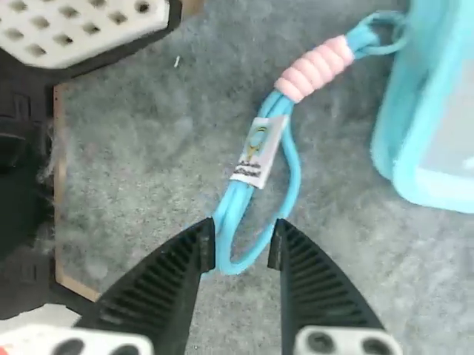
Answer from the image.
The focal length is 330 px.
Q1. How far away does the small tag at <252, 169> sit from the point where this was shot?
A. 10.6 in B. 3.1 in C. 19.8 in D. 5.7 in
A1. D

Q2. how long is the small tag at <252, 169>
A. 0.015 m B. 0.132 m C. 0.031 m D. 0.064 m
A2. C

